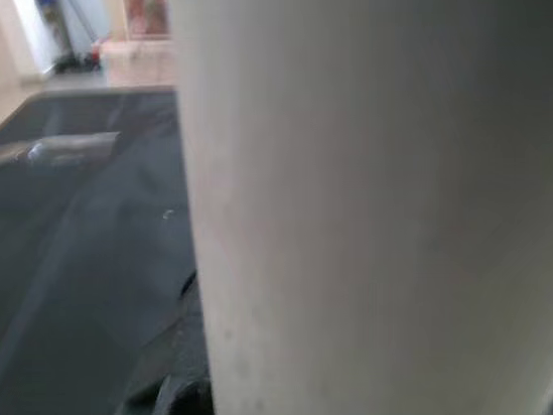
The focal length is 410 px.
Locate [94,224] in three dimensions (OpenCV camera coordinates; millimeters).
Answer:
(-154, 14, 350)

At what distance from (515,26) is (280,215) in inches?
1.15

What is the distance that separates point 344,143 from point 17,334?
284 millimetres

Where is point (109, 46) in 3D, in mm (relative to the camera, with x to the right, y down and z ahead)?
(-383, -370, 938)

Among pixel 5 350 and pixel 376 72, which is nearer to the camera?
pixel 376 72

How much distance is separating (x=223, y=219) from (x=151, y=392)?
0.105ft

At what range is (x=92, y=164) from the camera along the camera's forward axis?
43.7 cm

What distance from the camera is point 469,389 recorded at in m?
0.05

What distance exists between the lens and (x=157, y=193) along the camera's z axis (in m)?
0.39

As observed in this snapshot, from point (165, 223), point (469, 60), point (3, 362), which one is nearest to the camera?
point (469, 60)

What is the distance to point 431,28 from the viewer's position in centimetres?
3.7

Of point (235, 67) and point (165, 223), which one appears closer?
point (235, 67)

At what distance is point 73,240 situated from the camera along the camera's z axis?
0.33 meters

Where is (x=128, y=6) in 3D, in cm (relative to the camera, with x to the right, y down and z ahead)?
(-33.6, -45.7, 92.5)

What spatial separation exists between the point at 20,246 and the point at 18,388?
0.14 meters

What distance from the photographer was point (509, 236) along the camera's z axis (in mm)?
43

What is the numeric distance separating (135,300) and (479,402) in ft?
0.84

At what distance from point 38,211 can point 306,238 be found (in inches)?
15.18

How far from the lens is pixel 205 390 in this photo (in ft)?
0.21

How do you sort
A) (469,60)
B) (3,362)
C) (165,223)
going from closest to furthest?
(469,60) < (3,362) < (165,223)

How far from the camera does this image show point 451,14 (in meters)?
0.04

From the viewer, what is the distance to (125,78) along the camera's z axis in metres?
0.96

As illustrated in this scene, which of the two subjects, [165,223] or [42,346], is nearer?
[42,346]
